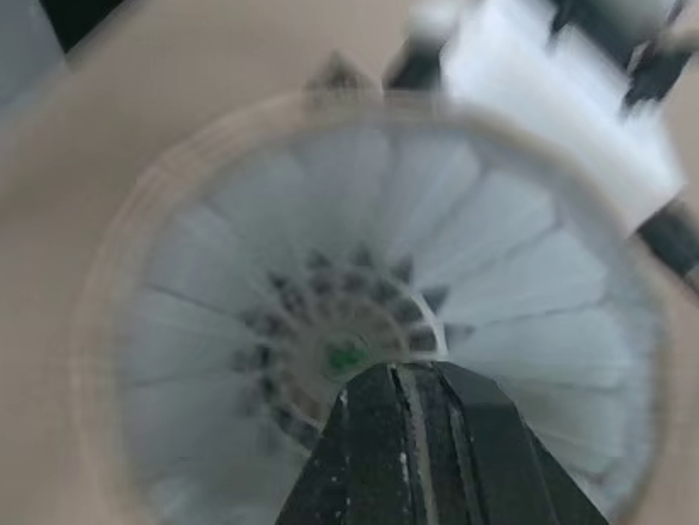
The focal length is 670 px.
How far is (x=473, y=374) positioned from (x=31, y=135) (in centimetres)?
22.1

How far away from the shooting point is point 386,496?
0.061 metres

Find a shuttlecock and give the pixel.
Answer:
[372,323]

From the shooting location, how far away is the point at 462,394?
0.243 feet

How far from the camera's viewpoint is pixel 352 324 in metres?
0.121

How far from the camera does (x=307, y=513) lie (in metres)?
0.062

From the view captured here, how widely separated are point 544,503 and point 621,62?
115 millimetres

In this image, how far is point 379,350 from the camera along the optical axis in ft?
0.395

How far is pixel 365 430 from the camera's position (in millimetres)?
70

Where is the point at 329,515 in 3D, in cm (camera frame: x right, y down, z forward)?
(-0.2, 2.4, 6.2)

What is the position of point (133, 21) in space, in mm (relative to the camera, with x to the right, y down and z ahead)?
(-89, -99, 286)

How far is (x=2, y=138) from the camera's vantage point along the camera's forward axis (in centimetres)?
24.6

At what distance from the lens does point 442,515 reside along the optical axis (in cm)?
6.0
